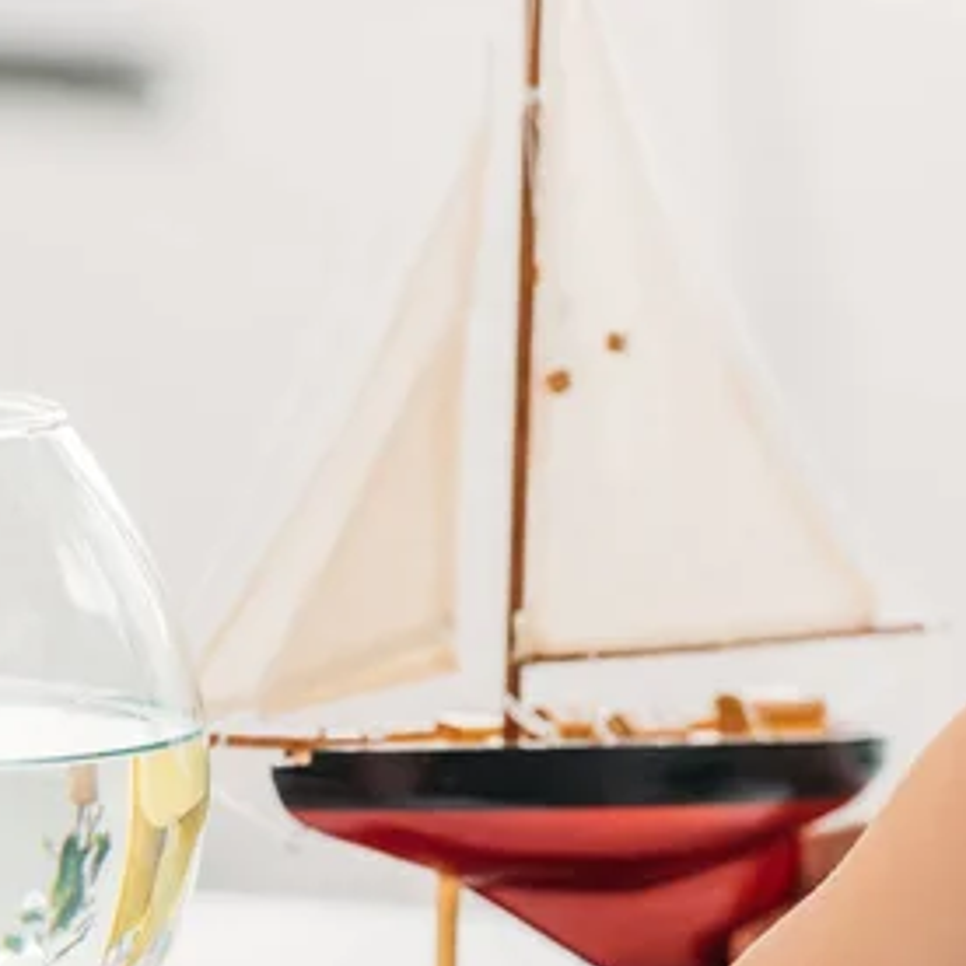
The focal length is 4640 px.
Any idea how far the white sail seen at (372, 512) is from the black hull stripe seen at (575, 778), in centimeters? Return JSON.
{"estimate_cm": 13}
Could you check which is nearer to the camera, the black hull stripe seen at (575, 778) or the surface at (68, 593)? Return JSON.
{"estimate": "surface at (68, 593)"}
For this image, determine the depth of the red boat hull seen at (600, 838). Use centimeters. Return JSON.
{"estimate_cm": 145}
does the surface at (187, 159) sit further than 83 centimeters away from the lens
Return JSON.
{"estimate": true}
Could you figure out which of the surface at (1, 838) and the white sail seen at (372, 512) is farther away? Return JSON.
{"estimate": "white sail seen at (372, 512)"}
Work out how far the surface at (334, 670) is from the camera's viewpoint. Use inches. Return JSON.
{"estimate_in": 60}
